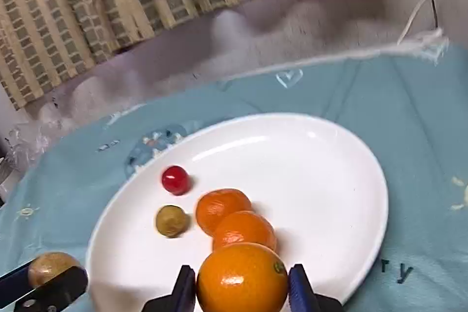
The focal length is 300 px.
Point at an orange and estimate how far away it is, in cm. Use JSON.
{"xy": [241, 283], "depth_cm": 10.8}
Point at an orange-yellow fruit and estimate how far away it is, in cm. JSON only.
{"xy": [241, 225], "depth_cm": 19.4}
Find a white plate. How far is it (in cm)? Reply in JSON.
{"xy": [306, 172], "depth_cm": 26.5}
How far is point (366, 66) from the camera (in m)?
0.383
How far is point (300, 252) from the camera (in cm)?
21.3
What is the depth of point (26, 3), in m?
0.732
